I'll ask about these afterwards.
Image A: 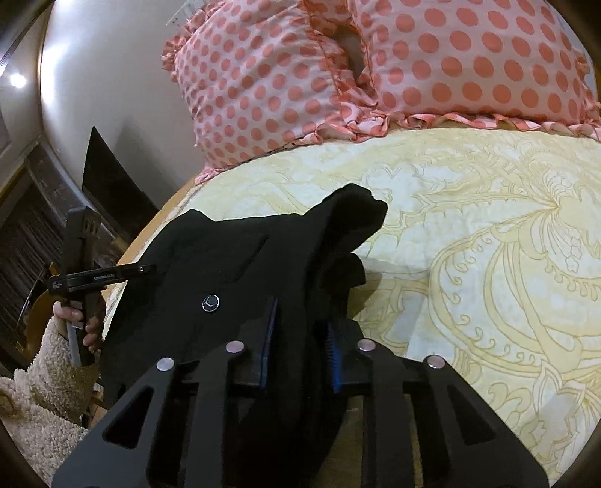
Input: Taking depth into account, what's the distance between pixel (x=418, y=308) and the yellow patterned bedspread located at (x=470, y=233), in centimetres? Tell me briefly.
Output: About 6.8 centimetres.
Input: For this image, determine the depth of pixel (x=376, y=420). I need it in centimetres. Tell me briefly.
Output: Approximately 4.5 centimetres.
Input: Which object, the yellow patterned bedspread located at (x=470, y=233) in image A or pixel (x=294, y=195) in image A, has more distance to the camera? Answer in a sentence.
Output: That's pixel (x=294, y=195) in image A.
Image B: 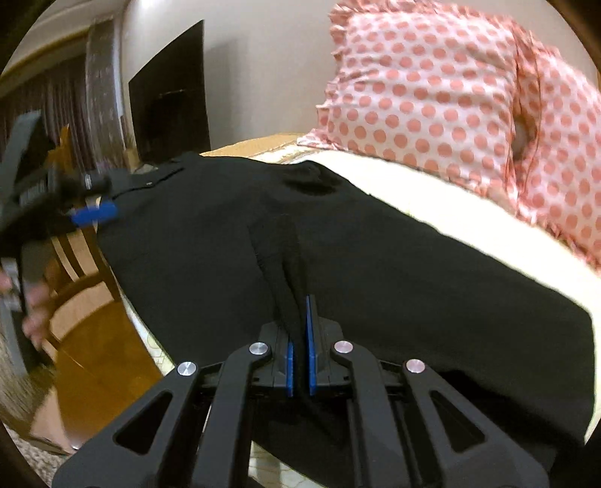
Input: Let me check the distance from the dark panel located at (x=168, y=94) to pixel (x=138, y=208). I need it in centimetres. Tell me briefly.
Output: Just about 93.0 centimetres.
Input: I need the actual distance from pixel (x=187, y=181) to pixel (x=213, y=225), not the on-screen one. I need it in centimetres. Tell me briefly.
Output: Roughly 13.1 centimetres.
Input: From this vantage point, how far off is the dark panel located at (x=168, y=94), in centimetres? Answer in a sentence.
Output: I'd say 77.0 centimetres.
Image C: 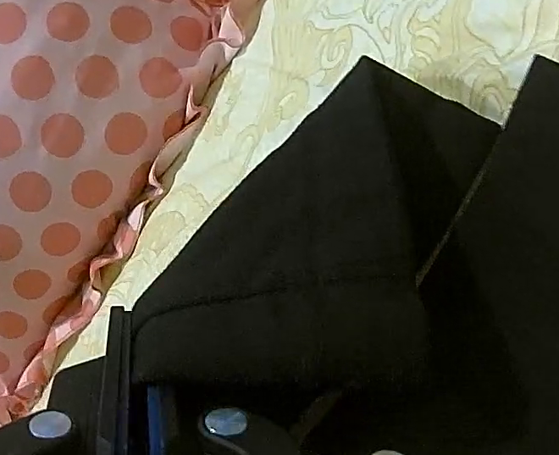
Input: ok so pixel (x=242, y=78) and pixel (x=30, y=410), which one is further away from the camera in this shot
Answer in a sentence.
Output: Pixel (x=30, y=410) is further away.
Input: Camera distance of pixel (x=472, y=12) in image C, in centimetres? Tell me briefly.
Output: 17.2 centimetres or so.
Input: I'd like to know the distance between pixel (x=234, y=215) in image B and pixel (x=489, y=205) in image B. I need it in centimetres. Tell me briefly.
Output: Just about 38.7 centimetres.
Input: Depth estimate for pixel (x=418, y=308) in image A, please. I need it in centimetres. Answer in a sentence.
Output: It's about 11.7 centimetres away.
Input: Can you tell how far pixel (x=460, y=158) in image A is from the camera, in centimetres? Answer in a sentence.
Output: Its depth is about 18.4 centimetres.
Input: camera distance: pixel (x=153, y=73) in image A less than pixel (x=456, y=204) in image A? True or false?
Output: false
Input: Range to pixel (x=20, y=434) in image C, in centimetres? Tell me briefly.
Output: Depth: 7.5 centimetres.
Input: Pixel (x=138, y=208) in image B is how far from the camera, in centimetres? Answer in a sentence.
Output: I'd say 23.4 centimetres.
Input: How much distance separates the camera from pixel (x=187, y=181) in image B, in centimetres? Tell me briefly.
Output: Looks like 28.8 centimetres.
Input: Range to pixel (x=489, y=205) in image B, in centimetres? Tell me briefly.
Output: Maybe 28.6 centimetres.
